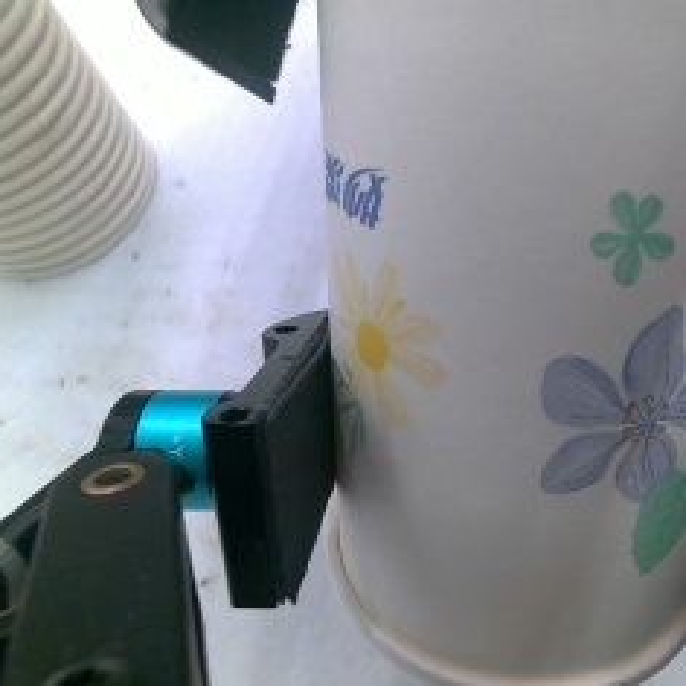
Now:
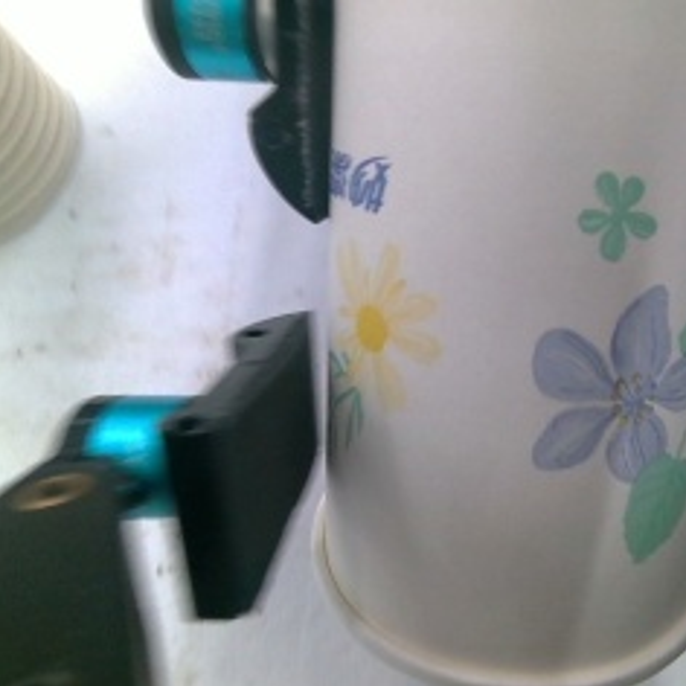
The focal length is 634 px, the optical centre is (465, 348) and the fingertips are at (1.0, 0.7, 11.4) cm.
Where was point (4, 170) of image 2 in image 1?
[83, 208]
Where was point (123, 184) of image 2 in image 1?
[187, 234]
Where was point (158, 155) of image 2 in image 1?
[224, 211]
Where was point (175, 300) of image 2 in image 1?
[218, 349]
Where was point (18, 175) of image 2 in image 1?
[94, 215]
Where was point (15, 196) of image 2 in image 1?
[87, 233]
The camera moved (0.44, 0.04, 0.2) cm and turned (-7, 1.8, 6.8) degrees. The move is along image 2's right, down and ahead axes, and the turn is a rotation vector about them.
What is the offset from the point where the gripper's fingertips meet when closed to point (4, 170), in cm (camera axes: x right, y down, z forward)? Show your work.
Same point in image 1: (83, 208)
Lens distortion: small, but the point shifts too little to triangulate reliably
Depth by eye: about 18.8 cm
Right of the camera: about -13.9 cm
Down from the camera: about -5.4 cm
Offset = (right, down, depth) - fingertips = (-13.9, -5.4, 18.8) - (1.0, 0.7, 11.4) = (-14.9, -6.1, 7.4) cm
Between the fingers? no
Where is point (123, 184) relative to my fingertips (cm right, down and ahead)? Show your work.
Same point in image 1: (187, 234)
Lens distortion: small, but the point shifts too little to triangulate reliably
Depth by eye: about 20.7 cm
Right of the camera = (x - centre x) * depth / focal length = (123 - 465) * 20.7 / 634 = -11.2 cm
Down from the camera = (y - centre y) * depth / focal length = (184 - 348) * 20.7 / 634 = -5.4 cm
Offset = (right, down, depth) - fingertips = (-11.2, -5.4, 20.7) - (1.0, 0.7, 11.4) = (-12.2, -6.1, 9.3) cm
Between the fingers? no
